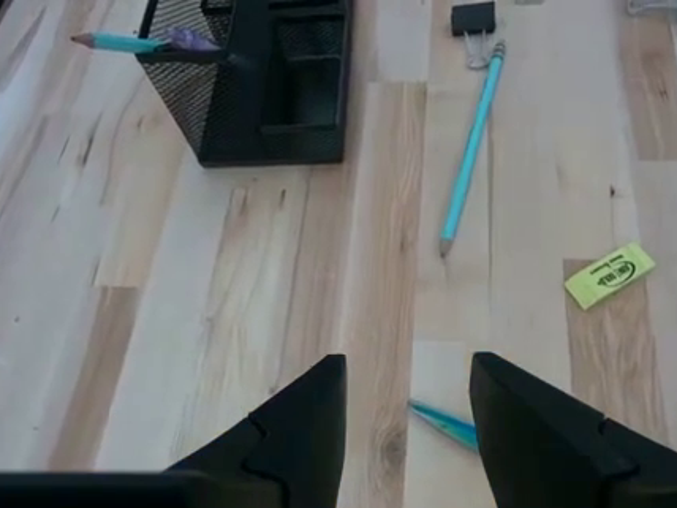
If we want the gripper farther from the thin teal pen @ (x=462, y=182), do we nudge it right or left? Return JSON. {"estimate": "left"}
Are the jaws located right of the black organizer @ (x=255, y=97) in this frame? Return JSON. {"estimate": true}
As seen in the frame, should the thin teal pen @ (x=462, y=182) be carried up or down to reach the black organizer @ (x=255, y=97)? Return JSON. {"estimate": "up"}
